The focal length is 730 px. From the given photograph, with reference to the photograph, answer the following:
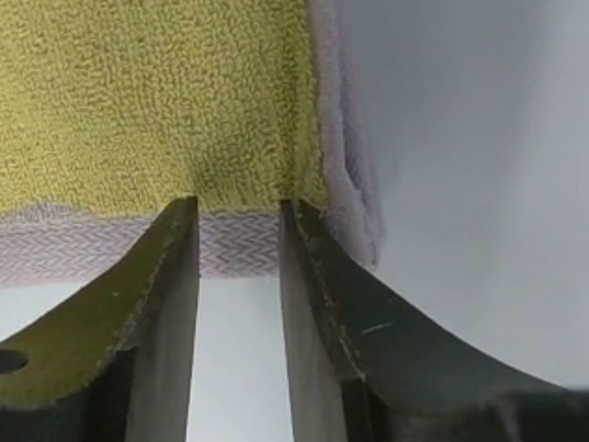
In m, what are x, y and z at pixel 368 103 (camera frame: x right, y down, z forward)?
(0.015, -0.024, 0.152)

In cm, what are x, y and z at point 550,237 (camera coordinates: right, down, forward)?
(5.1, 0.3, 15.2)

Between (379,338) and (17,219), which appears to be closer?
(379,338)

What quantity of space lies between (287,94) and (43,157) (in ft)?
0.202

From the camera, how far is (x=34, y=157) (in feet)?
0.557

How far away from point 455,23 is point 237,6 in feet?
0.140

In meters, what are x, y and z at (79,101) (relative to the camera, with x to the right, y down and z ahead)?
(-0.049, -0.027, 0.162)

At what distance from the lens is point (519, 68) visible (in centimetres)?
14.1

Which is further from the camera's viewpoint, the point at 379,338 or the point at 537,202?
the point at 537,202

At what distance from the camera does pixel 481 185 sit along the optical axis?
0.152 metres

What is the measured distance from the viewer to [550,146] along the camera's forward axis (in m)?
0.145

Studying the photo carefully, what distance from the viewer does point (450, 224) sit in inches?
6.17

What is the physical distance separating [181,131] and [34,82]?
0.036 meters

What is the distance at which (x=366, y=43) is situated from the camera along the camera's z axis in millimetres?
148

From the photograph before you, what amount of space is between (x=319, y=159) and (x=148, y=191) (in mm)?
41

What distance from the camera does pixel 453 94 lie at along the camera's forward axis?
147mm

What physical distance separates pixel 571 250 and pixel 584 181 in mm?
15

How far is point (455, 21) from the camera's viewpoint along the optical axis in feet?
0.465

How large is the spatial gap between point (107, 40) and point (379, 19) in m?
0.058

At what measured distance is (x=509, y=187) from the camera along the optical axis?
150 millimetres

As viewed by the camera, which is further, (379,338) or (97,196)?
(97,196)
